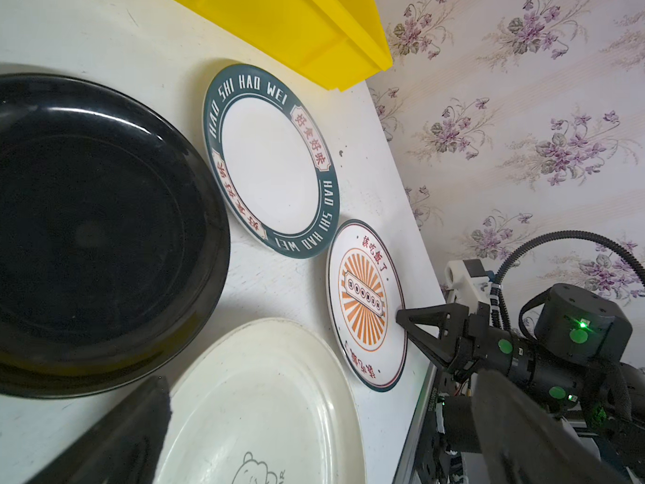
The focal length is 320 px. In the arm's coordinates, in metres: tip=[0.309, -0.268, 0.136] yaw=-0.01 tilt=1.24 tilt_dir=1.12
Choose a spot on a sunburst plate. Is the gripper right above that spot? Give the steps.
Sunburst plate: at (365, 303)
Where the gripper would land: (129, 407)
Error right in the image: about 0.237 m
Error up in the image: about 0.103 m
Image right, in the arm's axes = (cos(yaw), sin(yaw)) = (cos(-0.01), sin(-0.01)) = (1.000, -0.010)
Image up, in the arm's axes = (-sin(yaw), cos(yaw)) = (0.010, 1.000)
Move = error right * image right + error up * image up = 0.237 * (1.000, -0.010) + 0.103 * (0.010, 1.000) = (0.238, 0.101) m
Target = tip + move = (0.309, -0.268) + (0.238, 0.101) = (0.547, -0.167) m
Length of the move = sqrt(0.238^2 + 0.101^2) = 0.259 m
Lined up (within 0.02 m)? 0.259 >= 0.02, so no
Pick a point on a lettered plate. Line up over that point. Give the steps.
Lettered plate: at (270, 162)
Where the gripper would land: (129, 407)
Error right in the image: about 0.069 m
Error up in the image: about 0.193 m
Image right, in the arm's axes = (cos(yaw), sin(yaw)) = (cos(-0.01), sin(-0.01)) = (1.000, -0.010)
Image up, in the arm's axes = (-sin(yaw), cos(yaw)) = (0.010, 1.000)
Move = error right * image right + error up * image up = 0.069 * (1.000, -0.010) + 0.193 * (0.010, 1.000) = (0.071, 0.192) m
Target = tip + move = (0.309, -0.268) + (0.071, 0.192) = (0.380, -0.076) m
Length of the move = sqrt(0.071^2 + 0.192^2) = 0.205 m
Lined up already (within 0.02 m)? 0.205 >= 0.02, so no
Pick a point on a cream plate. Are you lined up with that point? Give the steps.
Cream plate: at (261, 409)
Where the gripper would land: (129, 407)
Error right in the image: about 0.090 m
Error up in the image: about 0.001 m
Image right, in the arm's axes = (cos(yaw), sin(yaw)) = (cos(-0.01), sin(-0.01)) = (1.000, -0.010)
Image up, in the arm's axes = (-sin(yaw), cos(yaw)) = (0.010, 1.000)
Move = error right * image right + error up * image up = 0.090 * (1.000, -0.010) + 0.001 * (0.010, 1.000) = (0.090, 0.000) m
Target = tip + move = (0.309, -0.268) + (0.090, 0.000) = (0.399, -0.268) m
Length of the move = sqrt(0.090^2 + 0.000^2) = 0.090 m
Lined up (within 0.02 m)? 0.090 >= 0.02, so no
